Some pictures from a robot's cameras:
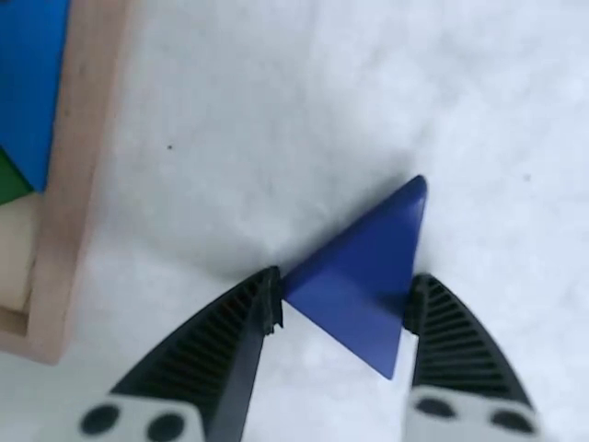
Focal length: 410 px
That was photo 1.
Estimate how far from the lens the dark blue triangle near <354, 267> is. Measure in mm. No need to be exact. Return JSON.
{"value_mm": 104}
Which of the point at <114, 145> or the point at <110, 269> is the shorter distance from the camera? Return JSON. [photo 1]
{"value": "point at <114, 145>"}
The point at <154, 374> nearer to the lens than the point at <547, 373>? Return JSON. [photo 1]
{"value": true}
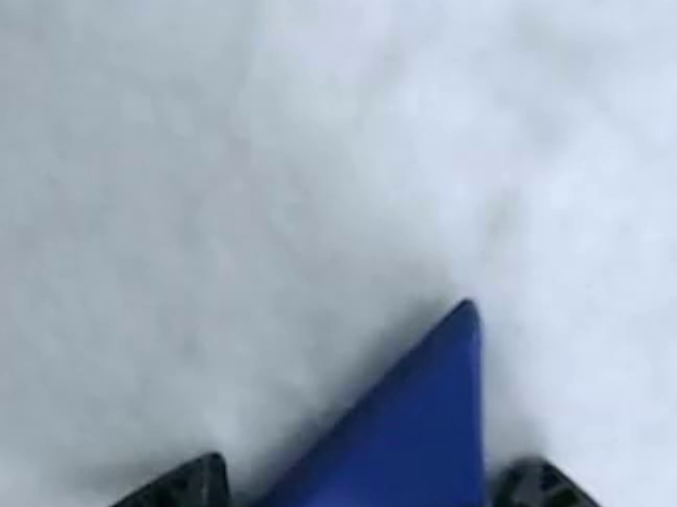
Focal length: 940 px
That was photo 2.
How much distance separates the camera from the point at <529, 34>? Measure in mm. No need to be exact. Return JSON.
{"value_mm": 95}
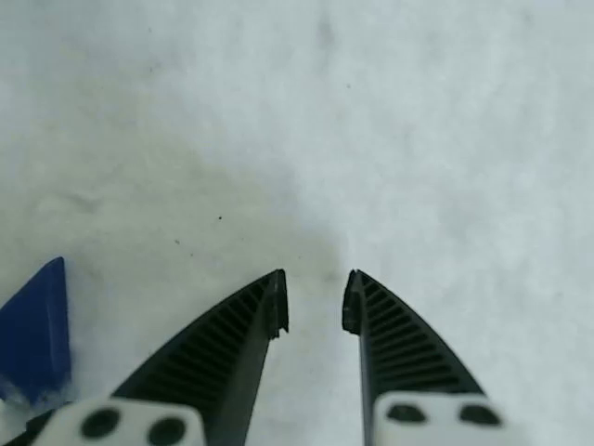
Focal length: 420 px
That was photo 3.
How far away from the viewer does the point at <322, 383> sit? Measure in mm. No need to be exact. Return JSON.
{"value_mm": 138}
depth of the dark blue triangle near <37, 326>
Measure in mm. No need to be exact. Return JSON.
{"value_mm": 127}
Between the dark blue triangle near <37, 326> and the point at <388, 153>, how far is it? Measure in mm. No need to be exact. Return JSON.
{"value_mm": 117}
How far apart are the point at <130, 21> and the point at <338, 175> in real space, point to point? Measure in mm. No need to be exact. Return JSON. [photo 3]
{"value_mm": 72}
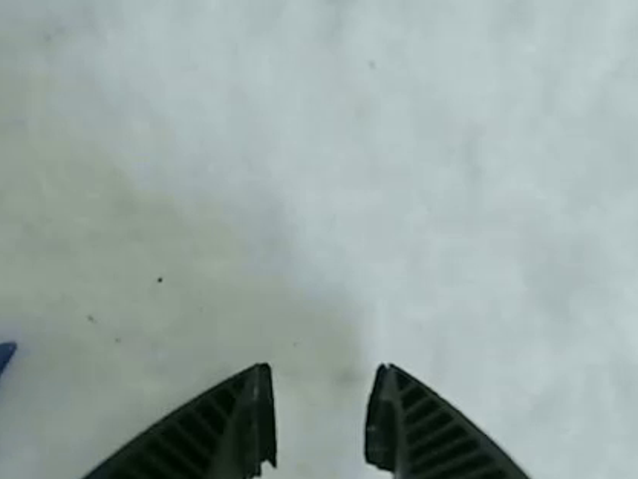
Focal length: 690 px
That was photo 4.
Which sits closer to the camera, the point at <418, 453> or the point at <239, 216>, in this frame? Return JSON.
{"value": "point at <418, 453>"}
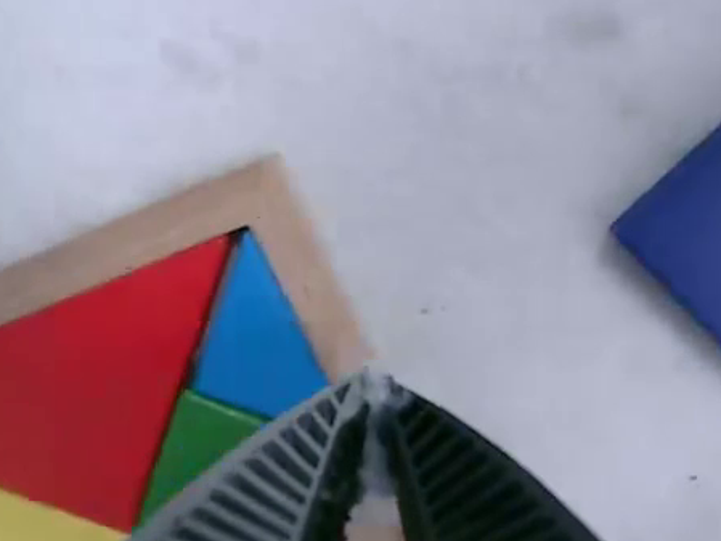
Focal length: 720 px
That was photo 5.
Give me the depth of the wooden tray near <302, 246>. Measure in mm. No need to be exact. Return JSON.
{"value_mm": 135}
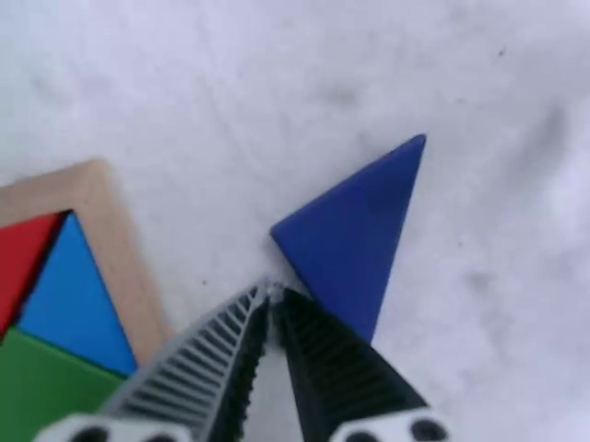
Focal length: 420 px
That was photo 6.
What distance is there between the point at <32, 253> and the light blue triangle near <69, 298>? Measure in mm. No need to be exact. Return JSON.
{"value_mm": 14}
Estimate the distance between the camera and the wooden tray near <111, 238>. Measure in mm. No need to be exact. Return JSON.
{"value_mm": 104}
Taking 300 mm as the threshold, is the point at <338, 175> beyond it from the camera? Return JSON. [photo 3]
{"value": false}
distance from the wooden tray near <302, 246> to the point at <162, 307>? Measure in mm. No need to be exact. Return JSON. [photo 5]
{"value_mm": 29}
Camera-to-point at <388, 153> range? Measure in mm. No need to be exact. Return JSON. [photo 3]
{"value_mm": 122}
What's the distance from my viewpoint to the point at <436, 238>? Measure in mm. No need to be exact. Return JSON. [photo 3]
{"value_mm": 127}
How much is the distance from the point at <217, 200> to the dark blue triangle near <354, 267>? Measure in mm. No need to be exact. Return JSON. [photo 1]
{"value_mm": 38}
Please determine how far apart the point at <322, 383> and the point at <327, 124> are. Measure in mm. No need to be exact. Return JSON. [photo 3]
{"value_mm": 83}
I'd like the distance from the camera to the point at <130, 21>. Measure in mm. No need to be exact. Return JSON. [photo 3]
{"value_mm": 117}
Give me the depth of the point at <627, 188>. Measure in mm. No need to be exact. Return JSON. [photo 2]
{"value_mm": 101}
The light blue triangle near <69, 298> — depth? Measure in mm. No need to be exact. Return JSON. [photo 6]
{"value_mm": 105}
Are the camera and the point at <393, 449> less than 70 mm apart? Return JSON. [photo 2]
{"value": false}
